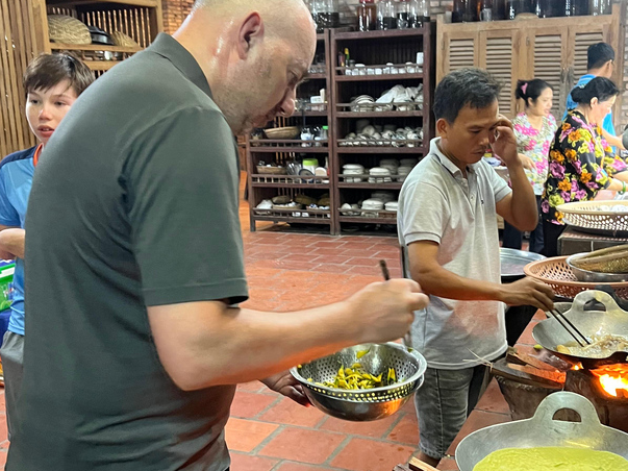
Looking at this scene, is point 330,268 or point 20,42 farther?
point 330,268

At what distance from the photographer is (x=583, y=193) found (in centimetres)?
444

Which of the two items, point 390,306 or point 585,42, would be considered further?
point 585,42

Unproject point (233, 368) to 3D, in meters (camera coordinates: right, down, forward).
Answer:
(-0.12, 0.21, 1.04)

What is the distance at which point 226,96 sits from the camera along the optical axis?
4.00ft

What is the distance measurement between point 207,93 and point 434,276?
1.12 m

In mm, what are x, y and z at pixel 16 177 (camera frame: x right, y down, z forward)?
(-1142, -221, 2612)

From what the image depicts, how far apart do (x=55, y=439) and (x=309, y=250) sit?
20.6 feet

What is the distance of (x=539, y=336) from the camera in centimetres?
196

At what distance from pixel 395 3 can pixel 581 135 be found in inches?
165

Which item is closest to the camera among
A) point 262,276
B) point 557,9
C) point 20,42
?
point 20,42

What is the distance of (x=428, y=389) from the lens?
233 centimetres

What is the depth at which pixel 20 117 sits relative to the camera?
13.3 feet

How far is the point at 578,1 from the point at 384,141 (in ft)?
8.69

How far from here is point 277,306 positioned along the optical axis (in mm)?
5261

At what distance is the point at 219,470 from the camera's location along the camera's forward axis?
1340 mm

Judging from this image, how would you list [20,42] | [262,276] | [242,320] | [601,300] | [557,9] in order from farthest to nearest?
1. [557,9]
2. [262,276]
3. [20,42]
4. [601,300]
5. [242,320]

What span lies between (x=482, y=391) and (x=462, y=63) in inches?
230

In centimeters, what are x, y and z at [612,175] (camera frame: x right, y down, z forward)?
(213, -43, 467)

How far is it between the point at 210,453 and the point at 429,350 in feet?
3.80

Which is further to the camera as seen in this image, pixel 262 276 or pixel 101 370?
pixel 262 276

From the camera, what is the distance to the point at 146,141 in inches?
40.4

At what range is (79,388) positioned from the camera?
1.14m
